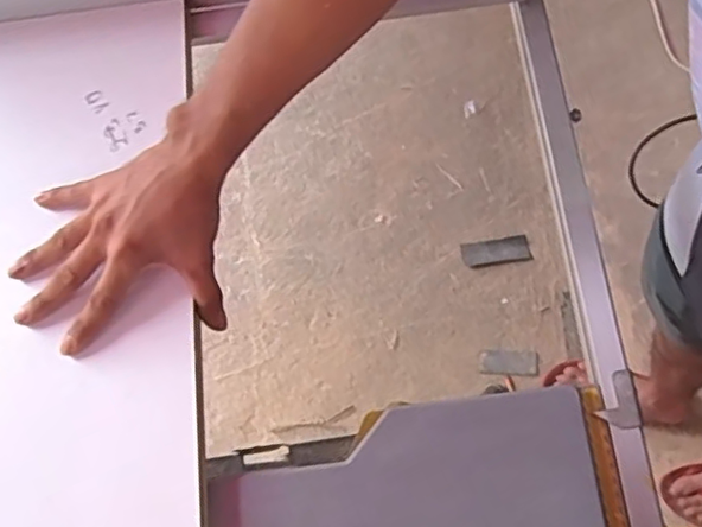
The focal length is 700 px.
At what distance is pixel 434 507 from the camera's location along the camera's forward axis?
1.619ft

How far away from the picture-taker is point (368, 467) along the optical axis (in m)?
0.511

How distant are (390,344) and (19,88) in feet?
3.077

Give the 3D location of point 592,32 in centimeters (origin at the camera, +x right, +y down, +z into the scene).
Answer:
(54.6, -52.2, 156.4)

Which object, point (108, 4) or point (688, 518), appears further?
point (688, 518)

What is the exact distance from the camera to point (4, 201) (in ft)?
1.904

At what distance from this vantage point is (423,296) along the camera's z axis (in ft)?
4.735

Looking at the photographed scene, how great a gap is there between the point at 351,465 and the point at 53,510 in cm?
21.0

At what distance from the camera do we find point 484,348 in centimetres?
139.2

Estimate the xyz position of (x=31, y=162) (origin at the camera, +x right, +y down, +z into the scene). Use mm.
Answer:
(-263, -84, 593)

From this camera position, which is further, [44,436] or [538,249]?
[538,249]

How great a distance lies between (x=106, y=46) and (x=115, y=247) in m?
0.214

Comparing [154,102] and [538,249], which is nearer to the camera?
[154,102]

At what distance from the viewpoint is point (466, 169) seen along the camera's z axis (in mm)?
1504

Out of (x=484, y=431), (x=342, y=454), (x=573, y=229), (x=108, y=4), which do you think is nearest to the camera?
(x=484, y=431)

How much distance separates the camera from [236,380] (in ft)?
4.694

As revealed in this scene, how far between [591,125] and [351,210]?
21.00 inches

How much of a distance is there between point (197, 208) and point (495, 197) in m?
1.054

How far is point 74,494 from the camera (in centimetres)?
50.5

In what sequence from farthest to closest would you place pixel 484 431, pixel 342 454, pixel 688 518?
pixel 688 518
pixel 342 454
pixel 484 431

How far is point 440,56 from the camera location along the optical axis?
1600 mm

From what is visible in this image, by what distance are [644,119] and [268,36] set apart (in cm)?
118.3

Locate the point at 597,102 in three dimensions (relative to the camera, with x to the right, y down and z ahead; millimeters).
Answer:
(529, -345, 1485)
